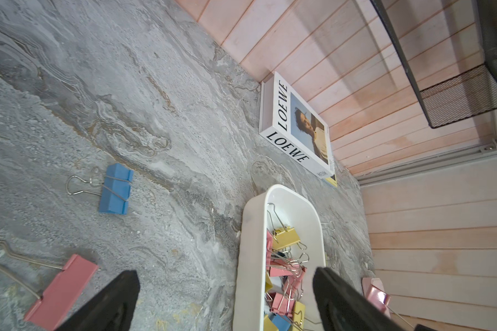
[request] Which way is the blue clip located at column 115, row 189 from the gripper, left or right? Use a full sentence.
[reply] Aligning the TCP with the blue clip located at column 115, row 189 requires a shift to the left.
[request] I need to center on the pink clip located at column 62, row 290. Shift left or right? Use a full sentence.
[reply] For alignment with the pink clip located at column 62, row 290, the direction of travel is left.
[request] By how much should the gripper move forward to bring its tips level with the blue clip located at column 115, row 189? Give it in inches. Use a full sentence.
[reply] The along-axis distance from the fingertips to the blue clip located at column 115, row 189 works out to 4.3 inches.
[request] What's the z-distance of the pink clip located at column 62, row 290 from the camera? Give it in inches. Use a full sentence.
[reply] From where the picture was taken, the pink clip located at column 62, row 290 is about 6.4 inches away.
